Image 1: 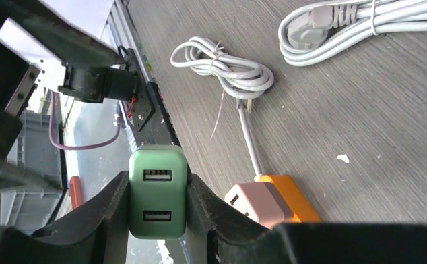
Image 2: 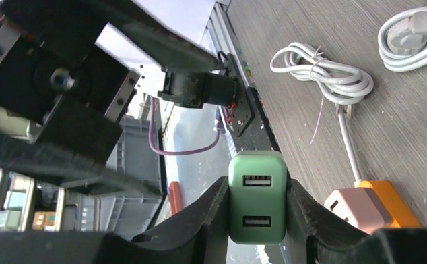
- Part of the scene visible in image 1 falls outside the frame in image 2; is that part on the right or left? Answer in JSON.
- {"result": "right"}
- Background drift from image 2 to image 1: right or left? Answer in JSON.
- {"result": "left"}
